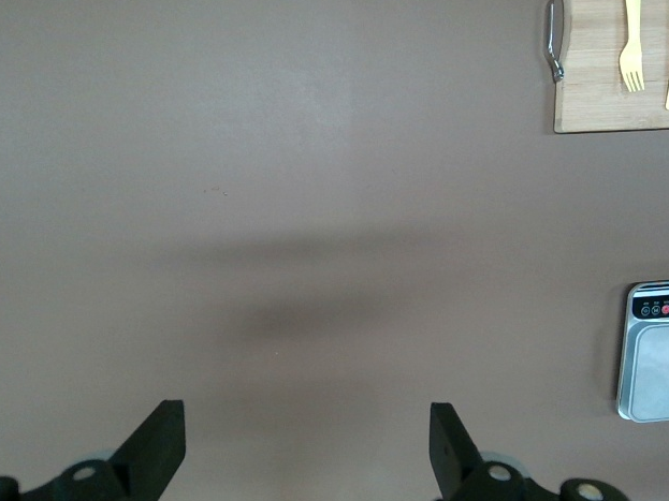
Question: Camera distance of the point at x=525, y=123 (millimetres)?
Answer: 506 millimetres

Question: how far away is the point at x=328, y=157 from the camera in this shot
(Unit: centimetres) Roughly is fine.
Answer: 50 centimetres

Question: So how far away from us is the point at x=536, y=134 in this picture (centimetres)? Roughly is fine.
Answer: 51 centimetres

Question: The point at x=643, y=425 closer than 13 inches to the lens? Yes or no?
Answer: No

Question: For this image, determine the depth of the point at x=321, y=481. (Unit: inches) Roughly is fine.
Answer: 23 inches

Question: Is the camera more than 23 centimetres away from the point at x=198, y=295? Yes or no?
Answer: Yes

